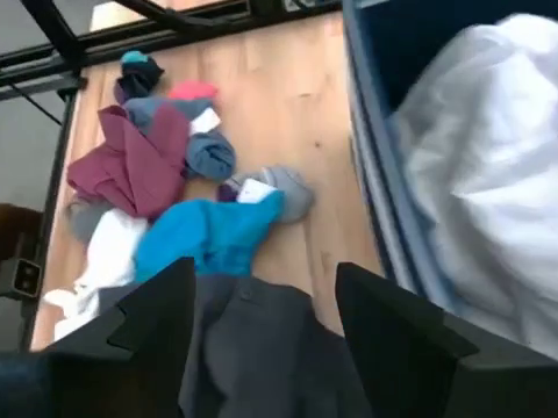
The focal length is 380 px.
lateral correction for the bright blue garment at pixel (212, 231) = left
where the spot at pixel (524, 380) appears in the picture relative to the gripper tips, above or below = below
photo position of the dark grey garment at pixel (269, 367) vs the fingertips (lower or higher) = lower
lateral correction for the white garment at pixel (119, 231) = left
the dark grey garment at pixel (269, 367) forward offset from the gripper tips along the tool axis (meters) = 0.165
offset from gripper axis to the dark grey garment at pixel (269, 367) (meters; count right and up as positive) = (0.021, -0.189)
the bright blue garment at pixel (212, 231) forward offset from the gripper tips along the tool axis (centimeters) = 33.1
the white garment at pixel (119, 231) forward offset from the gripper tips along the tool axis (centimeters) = 35.4
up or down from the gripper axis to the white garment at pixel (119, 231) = down
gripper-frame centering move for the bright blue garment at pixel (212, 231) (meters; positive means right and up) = (-0.037, -0.131)
